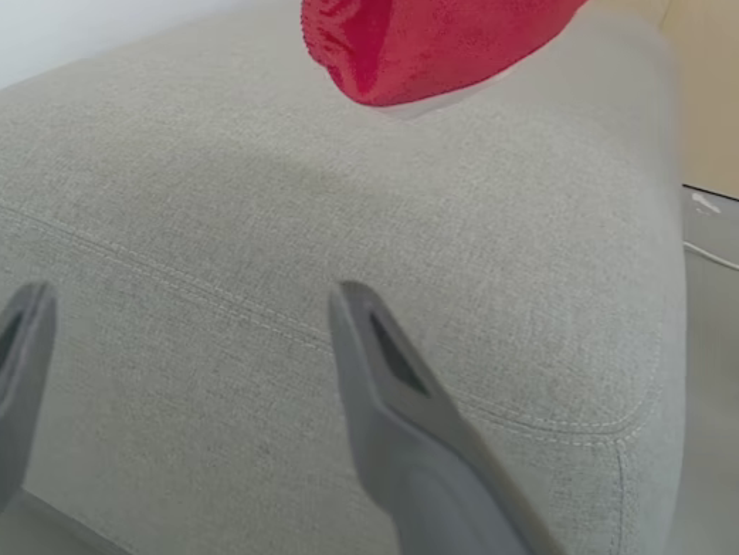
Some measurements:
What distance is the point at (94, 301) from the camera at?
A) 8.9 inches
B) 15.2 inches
B
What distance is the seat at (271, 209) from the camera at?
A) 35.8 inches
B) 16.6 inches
B
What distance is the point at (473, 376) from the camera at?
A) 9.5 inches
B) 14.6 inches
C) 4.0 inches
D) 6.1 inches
B
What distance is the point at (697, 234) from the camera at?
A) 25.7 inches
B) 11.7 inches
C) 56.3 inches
C
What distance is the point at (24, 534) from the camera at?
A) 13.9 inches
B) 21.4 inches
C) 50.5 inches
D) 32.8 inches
B
